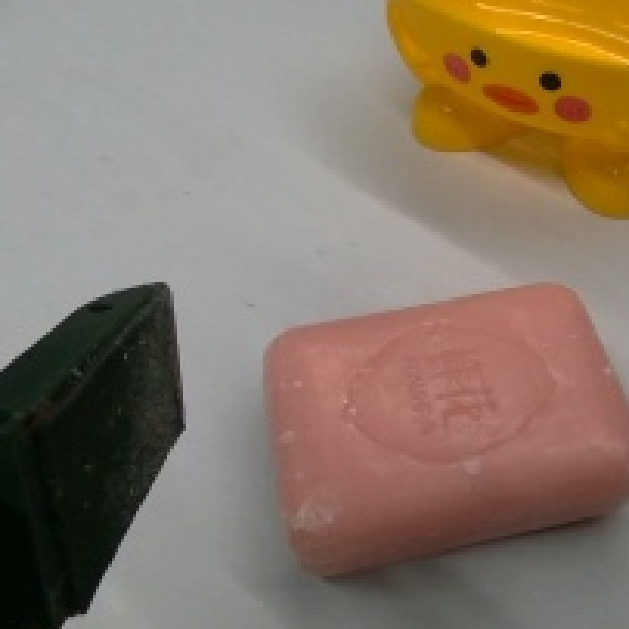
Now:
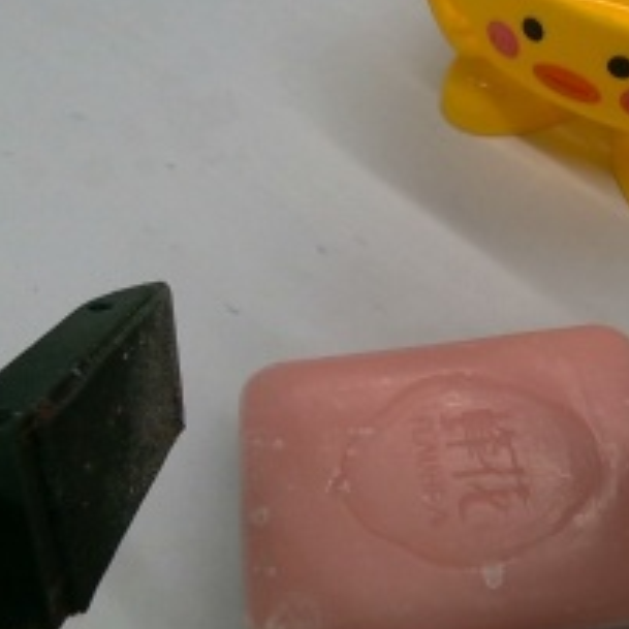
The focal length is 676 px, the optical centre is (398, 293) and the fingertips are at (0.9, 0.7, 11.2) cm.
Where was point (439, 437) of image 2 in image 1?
[424, 370]
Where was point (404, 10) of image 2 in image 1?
[376, 54]
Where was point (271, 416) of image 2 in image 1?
[290, 365]
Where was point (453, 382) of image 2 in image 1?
[434, 330]
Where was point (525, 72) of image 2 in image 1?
[477, 94]
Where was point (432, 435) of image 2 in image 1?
[418, 369]
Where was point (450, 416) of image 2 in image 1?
[432, 355]
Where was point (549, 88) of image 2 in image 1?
[498, 104]
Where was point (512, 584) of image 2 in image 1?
[488, 471]
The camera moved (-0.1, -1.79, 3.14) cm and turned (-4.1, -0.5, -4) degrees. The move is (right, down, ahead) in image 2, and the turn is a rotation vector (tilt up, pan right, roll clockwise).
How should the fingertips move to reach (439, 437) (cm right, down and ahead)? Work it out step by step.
In image 1: (424, 370)
Lens distortion: small
Corrected for the turn = (424, 370) rotated by (4.1, 0.5, 4) degrees = (426, 323)
Disparity in y = 323 - 437 = -114 px
Pixels from centre = 323 - 293 = 30 px
Depth = (focal length * move down - pixels from centre * move ahead) / disparity = (676 * (-1.79) - 30 * 3.14) / (-114) = (-1210.04 - 94.2) / (-114) = -1304.24 / (-114) = 11.4 cm
Right of the camera = (x - centre x) * depth / focal length = (439 - 398) * 11.4 / 676 = 0.7 cm
Down from the camera = (y - centre y) * depth / focal length = (437 - 293) * 11.4 / 676 = 2.4 cm
From the fingertips = (right, down, depth) - fingertips = (0.7, 2.4, 11.4) - (0.9, 0.7, 11.2) = (-0.2, 1.7, 0.2) cm
Is that point where the fingertips would close? maybe
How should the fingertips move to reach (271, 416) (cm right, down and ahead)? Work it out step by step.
In image 1: (290, 365)
Lens distortion: small
Corrected for the turn = (290, 365) rotated by (4.1, 0.5, 4) degrees = (293, 309)
Disparity in y = 309 - 416 = -107 px
Pixels from centre = 309 - 293 = 16 px
Depth = (focal length * move down - pixels from centre * move ahead) / disparity = (676 * (-1.79) - 16 * 3.14) / (-107) = (-1210.04 - 50.24) / (-107) = -1260.28 / (-107) = 11.8 cm
Right of the camera = (x - centre x) * depth / focal length = (271 - 398) * 11.8 / 676 = -2.2 cm
Down from the camera = (y - centre y) * depth / focal length = (416 - 293) * 11.8 / 676 = 2.1 cm
From the fingertips = (right, down, depth) - fingertips = (-2.2, 2.1, 11.8) - (0.9, 0.7, 11.2) = (-3.1, 1.4, 0.6) cm
Is that point where the fingertips would close? maybe
